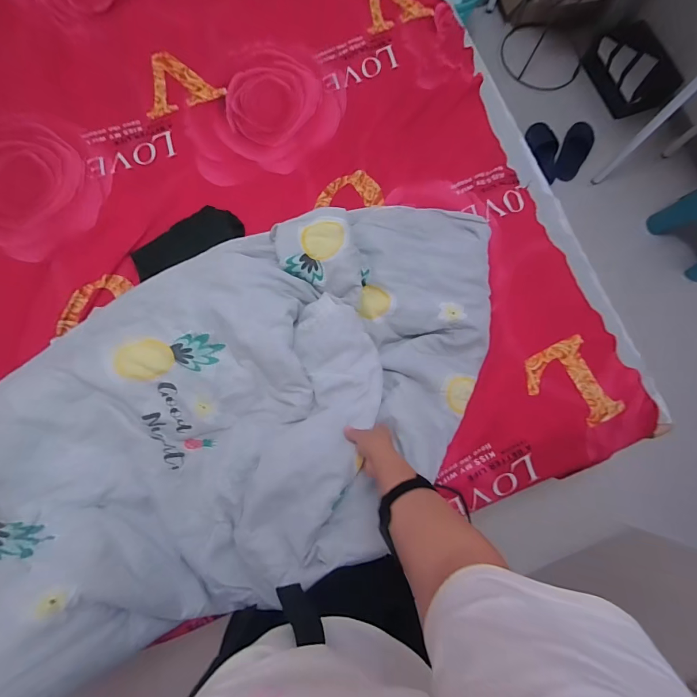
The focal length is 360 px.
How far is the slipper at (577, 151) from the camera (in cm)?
148.3
